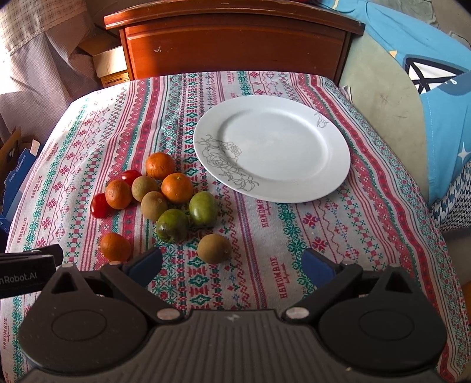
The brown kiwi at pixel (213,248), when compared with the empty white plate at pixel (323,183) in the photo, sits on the left.
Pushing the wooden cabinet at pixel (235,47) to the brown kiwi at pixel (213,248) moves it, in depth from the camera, closer
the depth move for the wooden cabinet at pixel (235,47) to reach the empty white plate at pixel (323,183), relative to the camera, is closer
